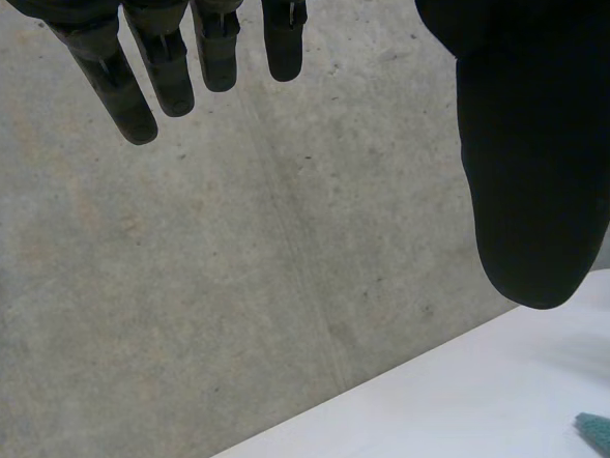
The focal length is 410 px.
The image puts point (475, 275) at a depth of 83 centimeters.
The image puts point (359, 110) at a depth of 77 centimeters.
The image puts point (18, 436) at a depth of 59 centimeters.
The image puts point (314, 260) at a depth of 73 centimeters.
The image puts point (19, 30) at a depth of 61 centimeters.
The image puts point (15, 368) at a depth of 59 centimeters.
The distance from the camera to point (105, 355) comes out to 63 centimeters.
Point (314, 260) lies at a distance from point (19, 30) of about 59 centimeters.
